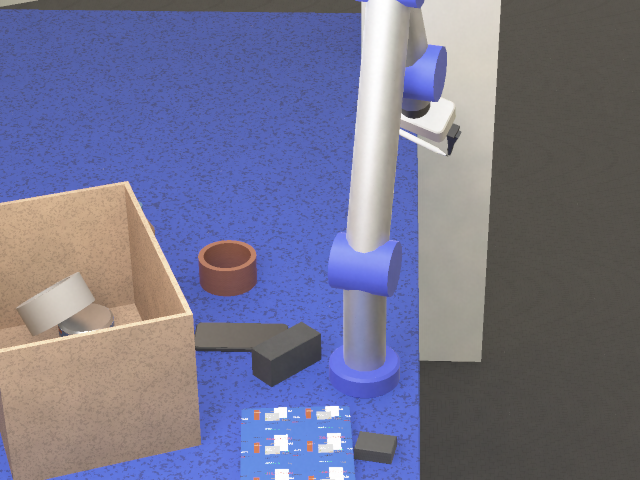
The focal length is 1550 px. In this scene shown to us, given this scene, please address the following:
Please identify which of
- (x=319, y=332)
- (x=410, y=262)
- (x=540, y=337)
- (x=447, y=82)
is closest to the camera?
(x=319, y=332)

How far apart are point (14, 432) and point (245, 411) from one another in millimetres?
334

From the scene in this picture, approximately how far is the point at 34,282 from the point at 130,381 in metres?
0.383

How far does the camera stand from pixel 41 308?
2.258 metres

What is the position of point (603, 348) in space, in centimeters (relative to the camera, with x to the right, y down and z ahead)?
(67.1, 25.7, 367.0)

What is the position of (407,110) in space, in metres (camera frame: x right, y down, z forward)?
(0.125, -0.186, 2.222)

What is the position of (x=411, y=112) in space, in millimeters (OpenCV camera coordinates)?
(132, -184, 2243)

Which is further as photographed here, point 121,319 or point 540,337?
point 540,337

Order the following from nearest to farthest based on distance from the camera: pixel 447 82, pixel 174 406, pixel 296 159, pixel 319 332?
pixel 174 406, pixel 319 332, pixel 296 159, pixel 447 82

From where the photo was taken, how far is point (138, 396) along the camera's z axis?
2.081m

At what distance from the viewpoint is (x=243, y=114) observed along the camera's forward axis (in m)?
3.018

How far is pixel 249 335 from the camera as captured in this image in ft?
7.769

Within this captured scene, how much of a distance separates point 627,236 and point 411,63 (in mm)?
2104

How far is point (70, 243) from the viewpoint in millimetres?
2362

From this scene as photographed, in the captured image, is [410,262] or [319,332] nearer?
[319,332]

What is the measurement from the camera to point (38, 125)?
298.7 centimetres

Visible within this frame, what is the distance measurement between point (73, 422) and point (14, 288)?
14.69 inches

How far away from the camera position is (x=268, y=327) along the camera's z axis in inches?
93.93

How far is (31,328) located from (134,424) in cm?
27.7

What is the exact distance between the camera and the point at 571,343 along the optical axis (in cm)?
368.8

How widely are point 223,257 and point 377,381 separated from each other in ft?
1.403

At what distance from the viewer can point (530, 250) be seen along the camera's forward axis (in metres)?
4.045

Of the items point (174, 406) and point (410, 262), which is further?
point (410, 262)
